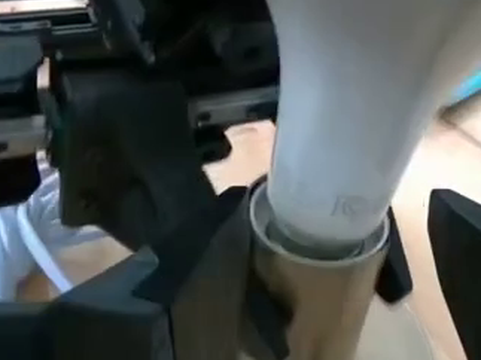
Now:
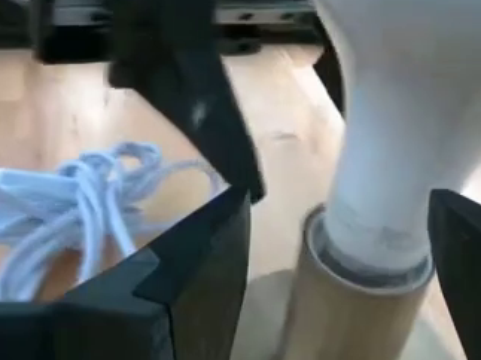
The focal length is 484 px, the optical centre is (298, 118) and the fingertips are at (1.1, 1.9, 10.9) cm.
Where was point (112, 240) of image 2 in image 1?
[39, 273]
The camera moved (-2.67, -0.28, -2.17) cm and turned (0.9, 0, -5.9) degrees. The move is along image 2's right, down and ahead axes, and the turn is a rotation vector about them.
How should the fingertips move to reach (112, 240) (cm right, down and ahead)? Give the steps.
Same point in image 1: (39, 273)
Lens distortion: small
Without the rotation = (39, 273) rotated by (-0.9, 0, 5.9) degrees = (23, 254)
Parallax in x = 23 - 112 = -89 px
Pixels from centre = 23 - 298 = -275 px
Depth = (focal length * move right - pixels from centre * move ahead) / parallax = (484 * (-2.67) - (-275) * (-2.17)) / (-89) = (-1292.28 - 596.75) / (-89) = -1889.03 / (-89) = 21.2 cm
Right of the camera = (x - centre x) * depth / focal length = (112 - 298) * 21.2 / 484 = -8.1 cm
Down from the camera = (y - centre y) * depth / focal length = (240 - 118) * 21.2 / 484 = 5.3 cm
From the fingertips = (right, down, depth) - fingertips = (-8.1, 5.3, 21.2) - (1.1, 1.9, 10.9) = (-9.2, 3.4, 10.3) cm
Between the fingers? no
